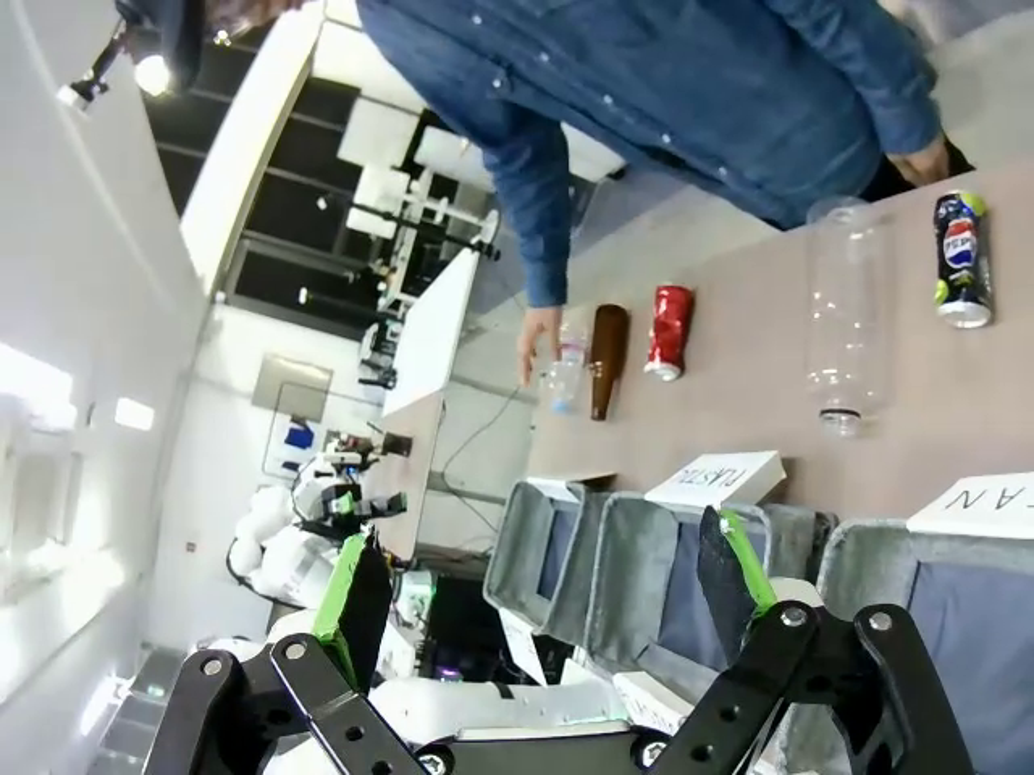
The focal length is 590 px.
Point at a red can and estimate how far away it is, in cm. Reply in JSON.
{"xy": [668, 331], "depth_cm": 79.4}
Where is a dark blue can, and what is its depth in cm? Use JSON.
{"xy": [960, 259], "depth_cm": 38.3}
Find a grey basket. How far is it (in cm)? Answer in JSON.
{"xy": [866, 559], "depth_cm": 41.1}
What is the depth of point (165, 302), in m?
3.879
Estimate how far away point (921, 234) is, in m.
0.468
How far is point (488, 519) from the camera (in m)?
2.993
